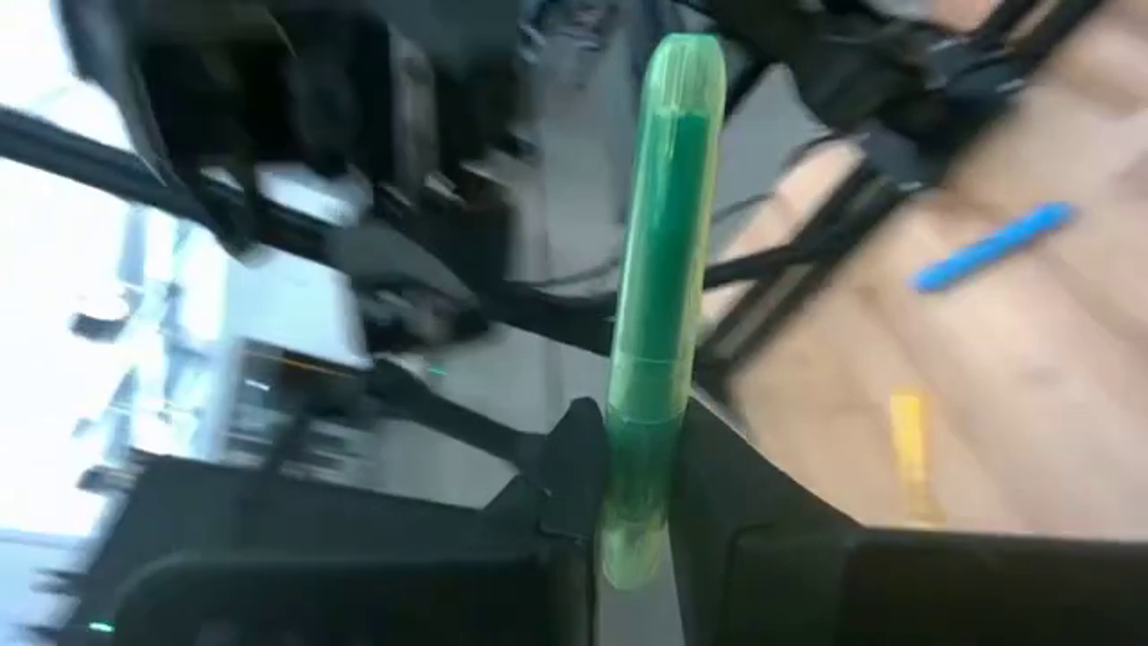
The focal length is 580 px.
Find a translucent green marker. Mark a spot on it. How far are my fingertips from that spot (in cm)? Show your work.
Where the fingertips would meet: pixel (624, 425), depth ≈ 10.9 cm
Translucent green marker: pixel (684, 96), depth ≈ 7.2 cm
Forward = object depth - fingertip depth = 7.2 - 10.9 = -3.7 cm
Right of the fingertips ≈ 0.4 cm
Down from the fingertips ≈ -4.7 cm
Total distance = √(forward² + right² + down²) = √((-3.7)² + 0.4² + (-4.7)²) = 6.0 cm
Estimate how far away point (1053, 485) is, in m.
0.405
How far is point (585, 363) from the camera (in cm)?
317.1
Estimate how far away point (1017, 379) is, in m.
0.444
